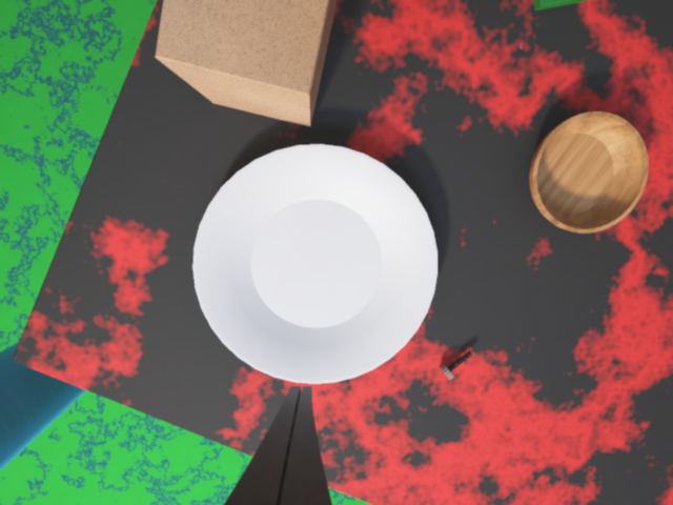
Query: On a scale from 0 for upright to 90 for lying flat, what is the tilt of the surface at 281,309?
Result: 89 deg
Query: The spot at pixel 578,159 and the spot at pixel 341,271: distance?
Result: 210 mm
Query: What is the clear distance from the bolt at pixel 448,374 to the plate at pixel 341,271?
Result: 45 mm
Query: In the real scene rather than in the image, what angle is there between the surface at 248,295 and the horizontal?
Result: 23 deg
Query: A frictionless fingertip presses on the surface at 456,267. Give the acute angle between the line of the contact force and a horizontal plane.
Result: 90 deg
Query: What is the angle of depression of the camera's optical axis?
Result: 79 deg
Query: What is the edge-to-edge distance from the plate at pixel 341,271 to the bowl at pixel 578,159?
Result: 81 mm
